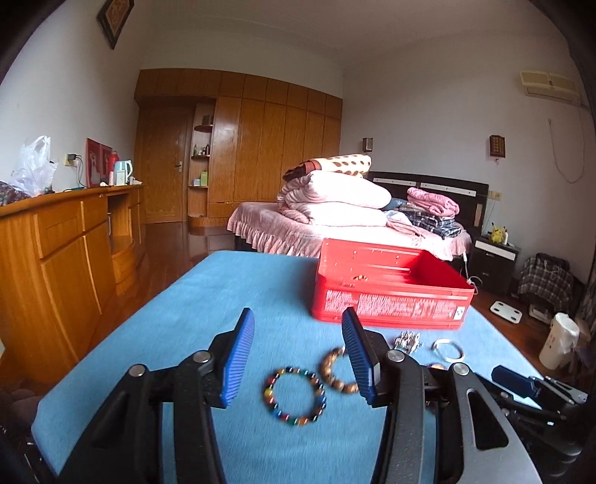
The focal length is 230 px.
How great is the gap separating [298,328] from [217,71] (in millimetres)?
3901

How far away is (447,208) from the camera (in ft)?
5.059

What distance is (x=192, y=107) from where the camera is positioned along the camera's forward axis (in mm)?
2972

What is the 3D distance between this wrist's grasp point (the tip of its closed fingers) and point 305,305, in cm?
22.0

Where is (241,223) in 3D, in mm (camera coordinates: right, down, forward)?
(-548, -288, 2163)

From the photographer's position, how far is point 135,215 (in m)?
1.715

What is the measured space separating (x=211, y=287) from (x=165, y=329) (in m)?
0.136

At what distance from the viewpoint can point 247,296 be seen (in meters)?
0.361

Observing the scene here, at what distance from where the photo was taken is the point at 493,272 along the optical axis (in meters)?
1.533

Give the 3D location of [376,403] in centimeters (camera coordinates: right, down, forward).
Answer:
(2.6, 5.0, 6.1)

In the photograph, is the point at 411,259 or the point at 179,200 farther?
the point at 179,200

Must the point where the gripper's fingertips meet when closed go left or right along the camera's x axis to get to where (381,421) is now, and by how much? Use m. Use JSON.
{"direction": "right", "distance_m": 0.073}

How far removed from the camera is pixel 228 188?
3290 mm

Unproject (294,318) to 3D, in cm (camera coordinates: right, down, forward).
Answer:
(-0.4, 9.0, 31.2)

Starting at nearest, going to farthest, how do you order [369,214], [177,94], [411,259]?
1. [411,259]
2. [369,214]
3. [177,94]

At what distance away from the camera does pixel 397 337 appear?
0.867 ft

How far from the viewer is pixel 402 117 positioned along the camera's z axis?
2.624m

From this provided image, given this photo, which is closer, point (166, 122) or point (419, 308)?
point (419, 308)

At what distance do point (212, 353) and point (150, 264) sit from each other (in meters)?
2.157

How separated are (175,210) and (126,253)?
2470 millimetres

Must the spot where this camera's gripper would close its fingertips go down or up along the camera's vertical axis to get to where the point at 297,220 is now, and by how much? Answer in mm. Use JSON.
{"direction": "up", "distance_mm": 232}

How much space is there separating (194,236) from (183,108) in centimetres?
227.7

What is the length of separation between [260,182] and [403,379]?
3678 mm

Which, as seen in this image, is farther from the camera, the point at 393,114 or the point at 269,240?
the point at 393,114

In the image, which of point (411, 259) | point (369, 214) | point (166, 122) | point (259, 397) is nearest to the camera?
point (259, 397)

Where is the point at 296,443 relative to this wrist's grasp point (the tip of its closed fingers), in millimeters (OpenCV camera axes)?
(-1, 111, 1)

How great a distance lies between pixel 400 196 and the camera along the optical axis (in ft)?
9.418
